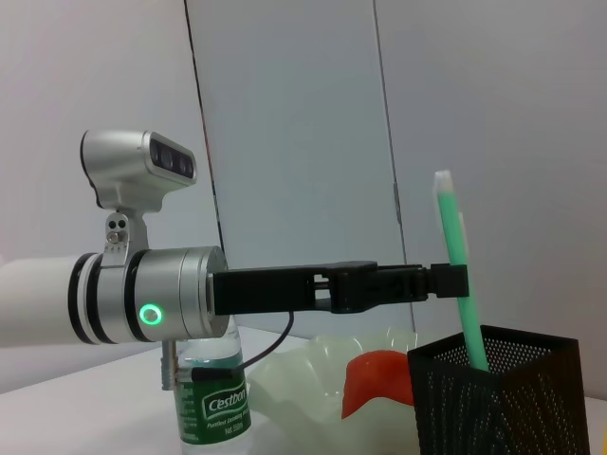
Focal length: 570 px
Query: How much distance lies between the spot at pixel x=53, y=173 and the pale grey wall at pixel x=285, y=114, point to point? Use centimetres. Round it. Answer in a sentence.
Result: A string stretched from the spot at pixel x=53, y=173 to the pale grey wall at pixel x=285, y=114 would measure 35 cm.
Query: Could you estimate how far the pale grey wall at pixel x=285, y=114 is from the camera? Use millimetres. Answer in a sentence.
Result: Relative to the camera, the pale grey wall at pixel x=285, y=114 sits at a depth of 802 mm.
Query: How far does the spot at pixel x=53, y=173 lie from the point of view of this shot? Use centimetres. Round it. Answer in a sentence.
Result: The spot at pixel x=53, y=173 lies at roughly 84 cm from the camera.
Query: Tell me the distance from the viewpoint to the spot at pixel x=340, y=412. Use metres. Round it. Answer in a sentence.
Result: In camera coordinates, the spot at pixel x=340, y=412 has a depth of 0.54 m.
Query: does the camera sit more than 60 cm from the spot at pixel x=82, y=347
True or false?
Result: true
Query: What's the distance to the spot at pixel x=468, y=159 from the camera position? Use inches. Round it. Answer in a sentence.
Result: In this image, the depth of the spot at pixel x=468, y=159 is roughly 23 in.
